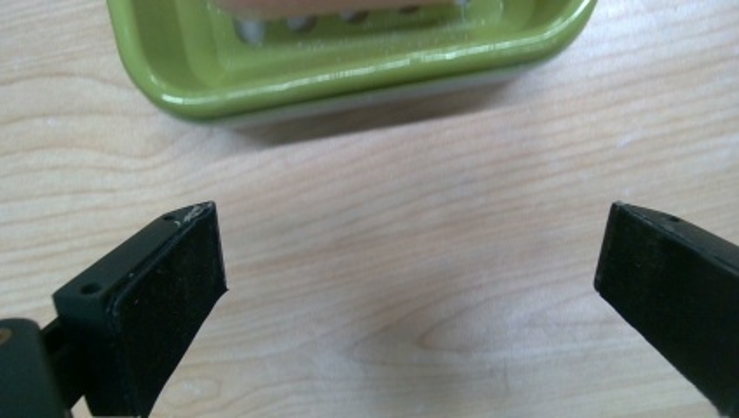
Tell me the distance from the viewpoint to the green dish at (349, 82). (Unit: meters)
0.106

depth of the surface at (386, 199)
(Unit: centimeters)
14.1

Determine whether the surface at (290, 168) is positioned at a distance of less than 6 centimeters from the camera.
No.

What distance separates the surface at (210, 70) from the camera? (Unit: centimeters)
12.5

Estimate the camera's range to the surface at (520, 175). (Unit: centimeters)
13.8

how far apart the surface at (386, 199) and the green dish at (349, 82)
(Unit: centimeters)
4.9

